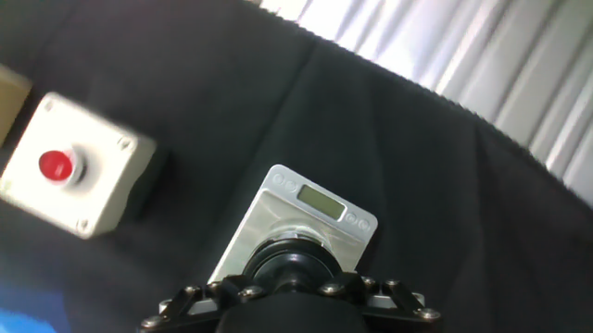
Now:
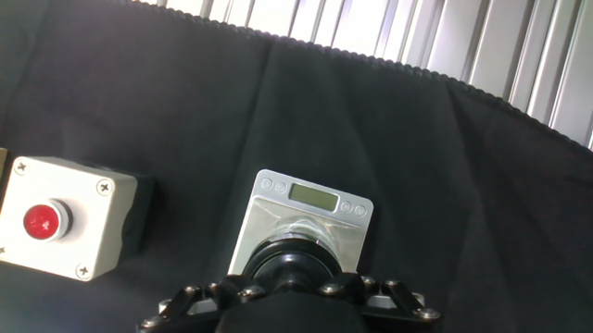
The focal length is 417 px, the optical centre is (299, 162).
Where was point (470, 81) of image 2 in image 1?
[498, 126]
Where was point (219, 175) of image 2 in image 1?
[234, 160]
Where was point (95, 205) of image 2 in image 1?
[113, 161]
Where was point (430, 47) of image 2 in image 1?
[466, 84]
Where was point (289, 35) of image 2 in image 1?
[336, 40]
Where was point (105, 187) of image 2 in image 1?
[125, 145]
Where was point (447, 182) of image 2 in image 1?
[454, 218]
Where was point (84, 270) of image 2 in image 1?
[85, 226]
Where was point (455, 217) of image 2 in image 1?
[454, 254]
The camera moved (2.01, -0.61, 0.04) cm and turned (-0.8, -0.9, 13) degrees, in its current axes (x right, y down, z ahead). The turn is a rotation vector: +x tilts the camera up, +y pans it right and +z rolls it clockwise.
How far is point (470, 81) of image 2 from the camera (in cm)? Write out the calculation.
In image 1: (498, 126)
Lens distortion: small
Corrected for the turn = (498, 126) rotated by (0.8, 0.9, -13) degrees = (492, 75)
Parallax in x = 492 - 470 = 22 px
Pixels from centre = 492 - 299 = 193 px
Depth = (focal length * move right - pixels from centre * move ahead) / parallax = (417 * 2.01 - 193 * 0.04) / 22 = (838.17 - 7.72) / 22 = 830.45 / 22 = 37.7 cm
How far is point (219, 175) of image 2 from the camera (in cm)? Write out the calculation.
In image 1: (234, 160)
Lens distortion: small
Corrected for the turn = (234, 160) rotated by (0.8, 0.9, -13) degrees = (241, 168)
Parallax in x = 241 - 219 = 22 px
Pixels from centre = 241 - 299 = -58 px
Depth = (focal length * move right - pixels from centre * move ahead) / parallax = (417 * 2.01 - (-58) * 0.04) / 22 = (838.17 - (-2.32)) / 22 = 840.49 / 22 = 38.2 cm
